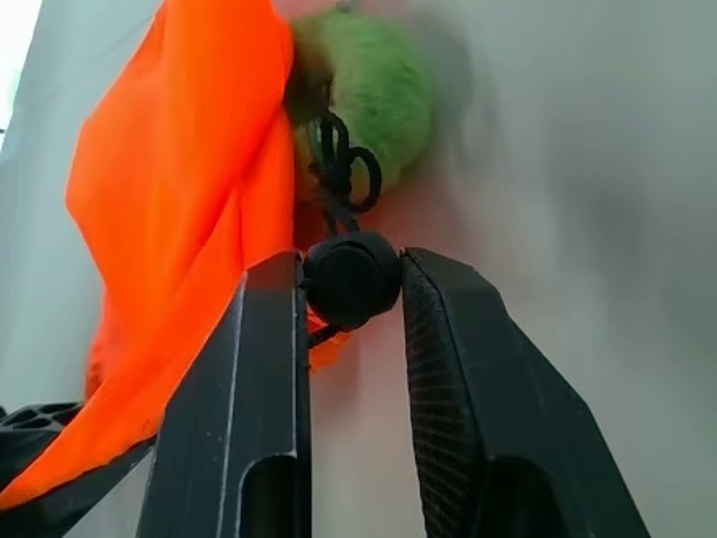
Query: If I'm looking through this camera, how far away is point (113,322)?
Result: around 222 millimetres
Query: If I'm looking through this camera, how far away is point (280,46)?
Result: around 156 millimetres
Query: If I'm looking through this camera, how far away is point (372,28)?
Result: around 163 millimetres
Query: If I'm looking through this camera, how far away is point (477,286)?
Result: around 83 millimetres
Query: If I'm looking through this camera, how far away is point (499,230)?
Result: around 144 millimetres
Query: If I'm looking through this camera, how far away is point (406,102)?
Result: around 154 millimetres
